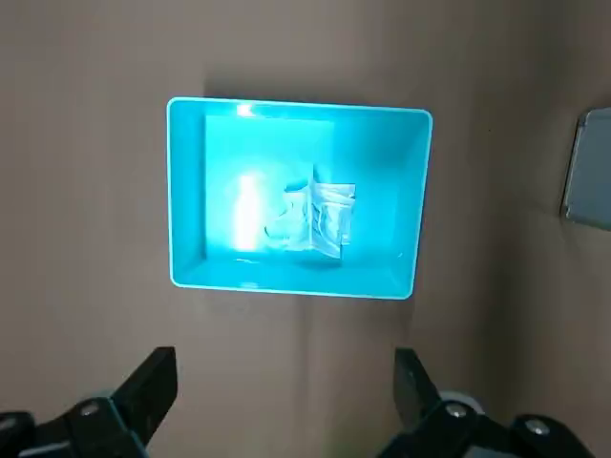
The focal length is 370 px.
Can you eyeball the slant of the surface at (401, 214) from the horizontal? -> 85°.
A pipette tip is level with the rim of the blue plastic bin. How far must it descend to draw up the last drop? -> 0.097 meters.
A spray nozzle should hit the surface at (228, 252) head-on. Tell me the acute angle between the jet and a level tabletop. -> 89°.
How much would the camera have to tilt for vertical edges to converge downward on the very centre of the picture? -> 11°.
